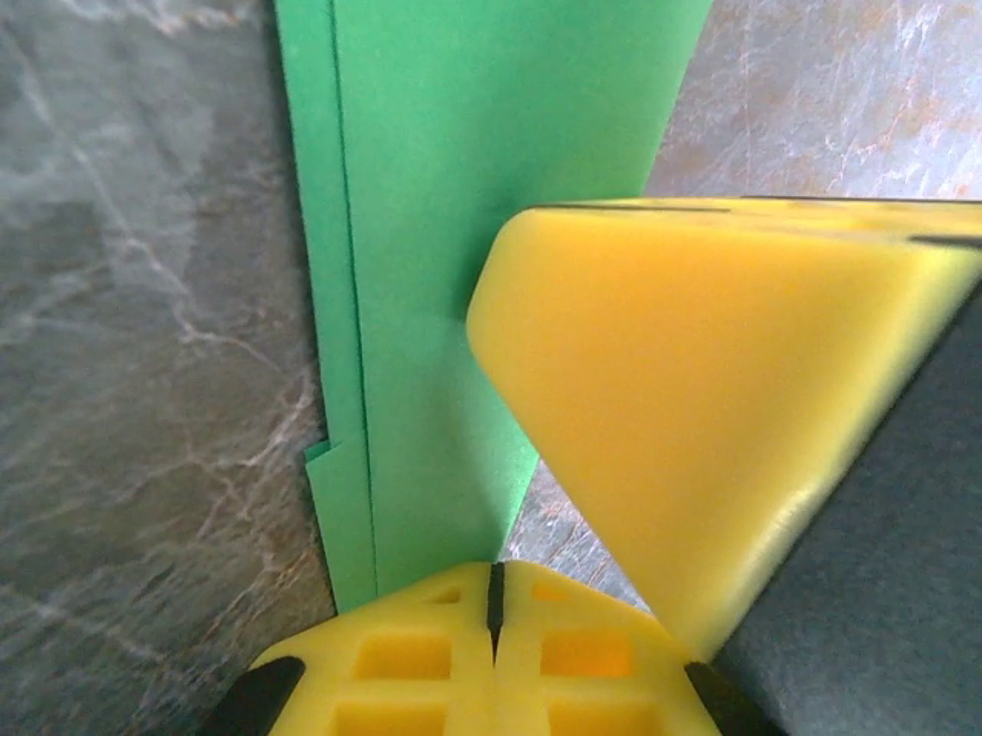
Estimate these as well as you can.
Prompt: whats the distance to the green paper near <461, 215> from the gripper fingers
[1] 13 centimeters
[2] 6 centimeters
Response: 2

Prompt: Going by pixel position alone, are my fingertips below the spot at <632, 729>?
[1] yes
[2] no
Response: 2

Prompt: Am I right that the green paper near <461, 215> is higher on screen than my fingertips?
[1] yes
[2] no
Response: 1

